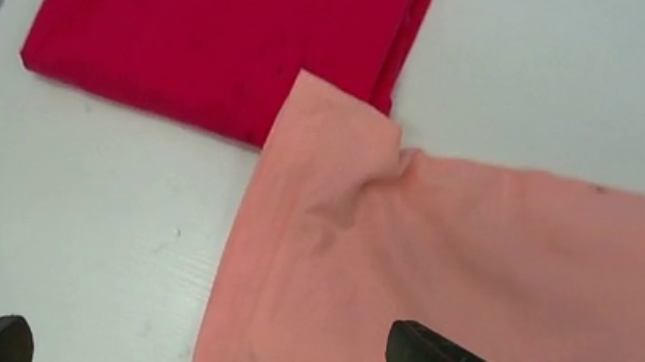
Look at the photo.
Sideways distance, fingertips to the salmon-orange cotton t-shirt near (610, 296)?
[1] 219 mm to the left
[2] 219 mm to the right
[2] 219 mm to the right
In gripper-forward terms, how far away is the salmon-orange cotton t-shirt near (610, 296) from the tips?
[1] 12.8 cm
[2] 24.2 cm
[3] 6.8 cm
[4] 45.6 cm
[1] 12.8 cm
